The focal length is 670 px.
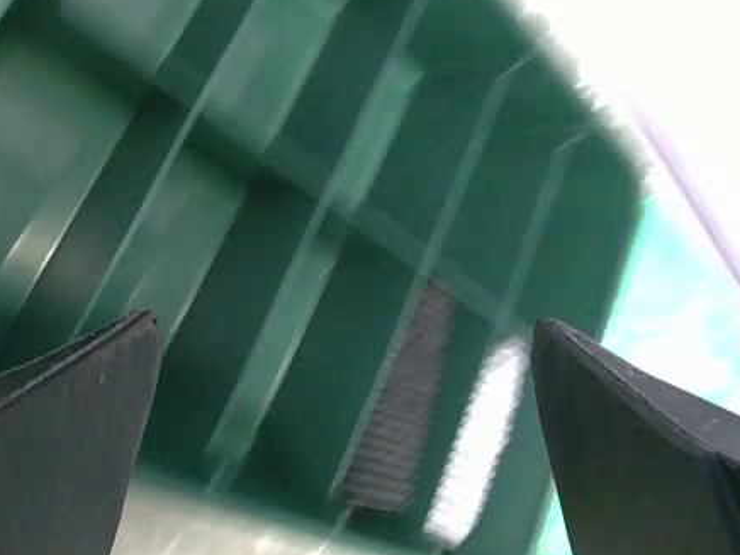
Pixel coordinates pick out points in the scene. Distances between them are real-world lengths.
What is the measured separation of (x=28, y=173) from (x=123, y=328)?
5.85 inches

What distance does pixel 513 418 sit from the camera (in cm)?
34.5

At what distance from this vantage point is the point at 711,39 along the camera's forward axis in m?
0.419

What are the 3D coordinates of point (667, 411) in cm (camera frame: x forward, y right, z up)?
(9.1, 4.1, -1.8)

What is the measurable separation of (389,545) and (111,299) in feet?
0.502

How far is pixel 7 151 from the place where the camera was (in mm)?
242

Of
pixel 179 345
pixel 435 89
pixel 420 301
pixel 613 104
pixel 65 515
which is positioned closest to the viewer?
pixel 65 515

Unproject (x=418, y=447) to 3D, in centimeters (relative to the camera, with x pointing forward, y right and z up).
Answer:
(30.9, 2.2, -7.8)

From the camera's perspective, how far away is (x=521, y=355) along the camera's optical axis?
0.342m

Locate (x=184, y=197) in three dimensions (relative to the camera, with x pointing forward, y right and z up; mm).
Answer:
(283, -80, 34)

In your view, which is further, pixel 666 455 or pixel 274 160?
pixel 274 160

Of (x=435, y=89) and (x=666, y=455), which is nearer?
(x=666, y=455)

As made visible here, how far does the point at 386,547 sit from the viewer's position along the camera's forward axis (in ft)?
0.904

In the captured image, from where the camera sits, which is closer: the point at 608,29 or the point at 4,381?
the point at 4,381

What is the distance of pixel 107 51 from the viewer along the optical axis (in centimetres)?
22.6

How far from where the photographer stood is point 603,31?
0.456 meters

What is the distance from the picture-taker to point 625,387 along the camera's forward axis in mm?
101

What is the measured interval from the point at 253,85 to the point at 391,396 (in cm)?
15.4

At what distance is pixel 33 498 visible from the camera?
0.313 feet

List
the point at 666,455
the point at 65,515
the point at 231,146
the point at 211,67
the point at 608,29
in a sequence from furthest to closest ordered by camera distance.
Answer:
the point at 608,29
the point at 231,146
the point at 211,67
the point at 65,515
the point at 666,455

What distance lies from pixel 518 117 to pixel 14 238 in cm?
25.0

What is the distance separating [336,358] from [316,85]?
0.415 ft

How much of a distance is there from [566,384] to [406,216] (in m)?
0.206
